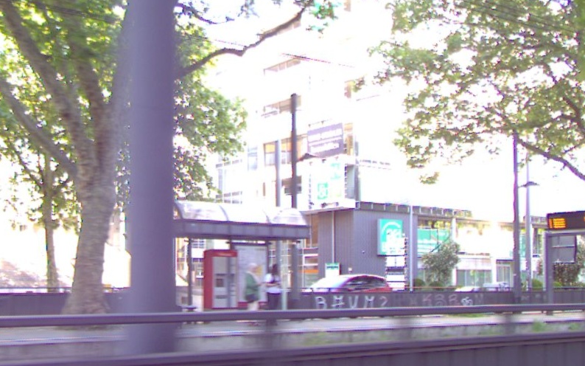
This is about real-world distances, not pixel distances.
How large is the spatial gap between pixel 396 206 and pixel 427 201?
11.8ft

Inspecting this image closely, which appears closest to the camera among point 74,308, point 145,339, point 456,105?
point 145,339

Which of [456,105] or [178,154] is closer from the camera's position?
[178,154]

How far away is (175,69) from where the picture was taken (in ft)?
8.69

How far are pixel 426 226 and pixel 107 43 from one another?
6176cm

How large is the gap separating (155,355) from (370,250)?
55572 millimetres

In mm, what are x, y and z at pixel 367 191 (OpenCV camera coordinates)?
(5385, 691, 57193)

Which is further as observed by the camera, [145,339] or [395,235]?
[395,235]

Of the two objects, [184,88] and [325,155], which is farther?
[325,155]

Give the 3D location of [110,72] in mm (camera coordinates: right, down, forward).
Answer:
(-655, -385, 2580)

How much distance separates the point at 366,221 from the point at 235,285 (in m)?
37.4

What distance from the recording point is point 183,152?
8.45 feet

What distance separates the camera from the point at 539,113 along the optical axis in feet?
120

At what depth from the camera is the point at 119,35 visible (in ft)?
8.54

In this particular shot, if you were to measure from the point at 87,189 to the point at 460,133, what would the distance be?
75.7 feet

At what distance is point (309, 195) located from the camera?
57185 mm

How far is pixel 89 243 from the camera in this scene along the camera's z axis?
16.2 metres

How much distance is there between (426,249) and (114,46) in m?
50.0

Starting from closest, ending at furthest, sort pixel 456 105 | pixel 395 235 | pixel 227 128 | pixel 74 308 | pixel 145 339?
1. pixel 145 339
2. pixel 74 308
3. pixel 456 105
4. pixel 227 128
5. pixel 395 235

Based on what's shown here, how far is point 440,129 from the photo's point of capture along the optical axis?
3274 cm

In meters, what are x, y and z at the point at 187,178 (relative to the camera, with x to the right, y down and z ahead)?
(-0.38, -0.02, 2.61)

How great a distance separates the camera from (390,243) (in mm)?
48938

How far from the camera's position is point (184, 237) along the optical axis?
249cm
